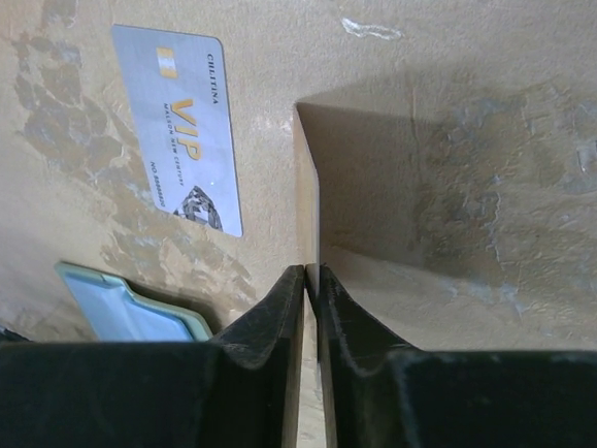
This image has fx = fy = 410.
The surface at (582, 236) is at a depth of 11.2 centimeters.
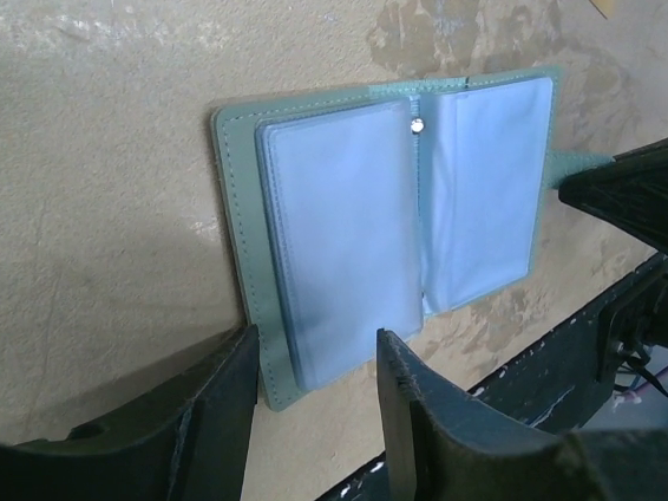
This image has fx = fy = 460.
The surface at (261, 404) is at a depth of 16.8 centimeters.
